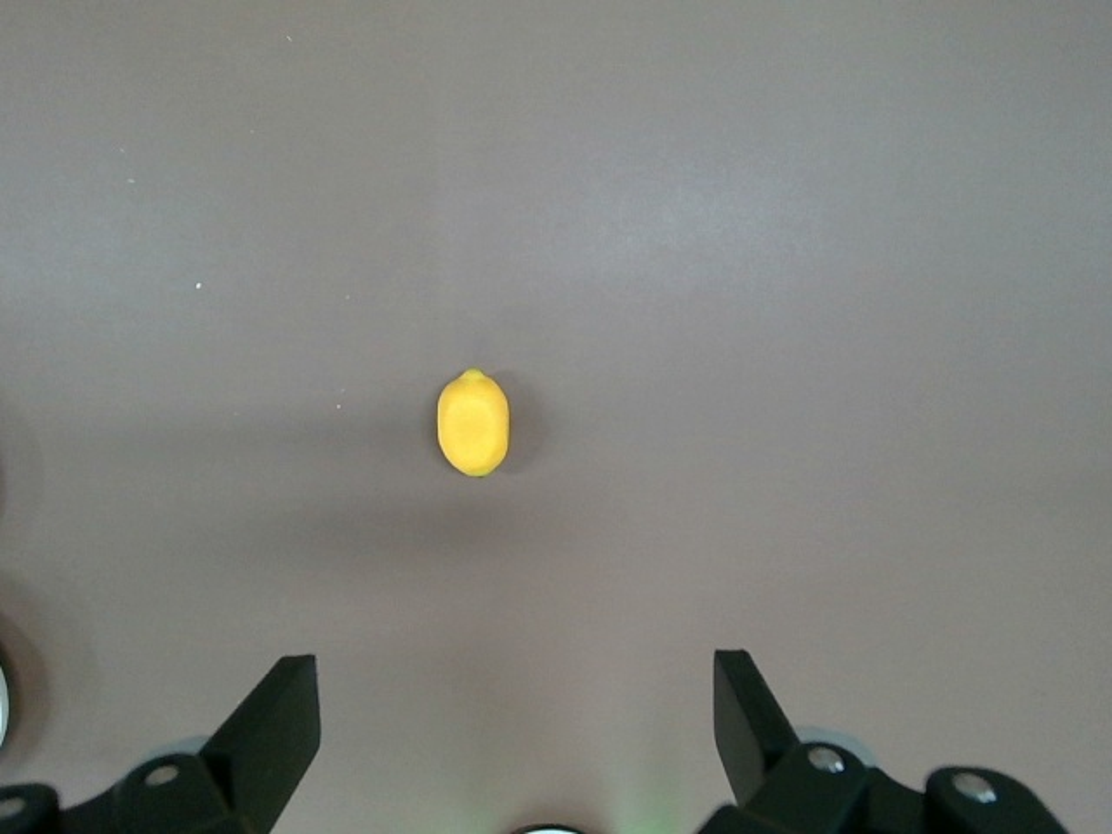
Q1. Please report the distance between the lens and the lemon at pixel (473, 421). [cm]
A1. 55.1 cm

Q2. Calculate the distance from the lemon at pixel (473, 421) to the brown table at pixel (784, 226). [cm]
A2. 31.1 cm

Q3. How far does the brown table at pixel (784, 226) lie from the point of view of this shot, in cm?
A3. 57.2 cm

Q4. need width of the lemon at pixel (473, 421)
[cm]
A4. 6.2 cm

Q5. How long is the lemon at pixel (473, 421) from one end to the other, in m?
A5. 0.090 m

